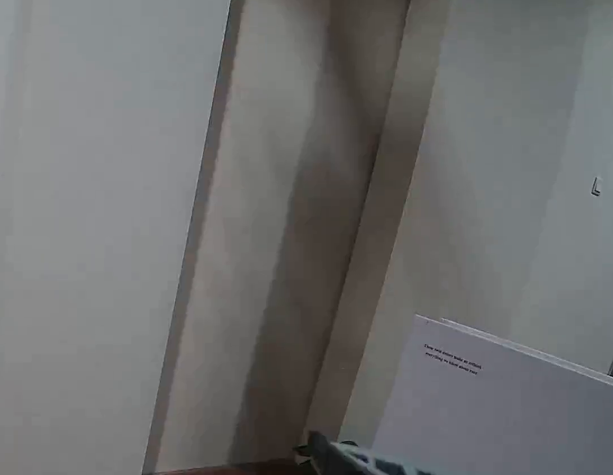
Between the spot at column 140, row 112 and the spot at column 454, row 229, the one lying at greater depth is the spot at column 454, row 229.
The camera is separated from the spot at column 492, row 67 by 2.11 metres.
The range from the camera to the spot at column 237, row 120 is 1.74 metres.
The camera is separated from the spot at column 461, row 274 by 2.27 metres.
Comparing the spot at column 589, row 173 with the spot at column 35, row 41, the object at greater depth is the spot at column 589, row 173.
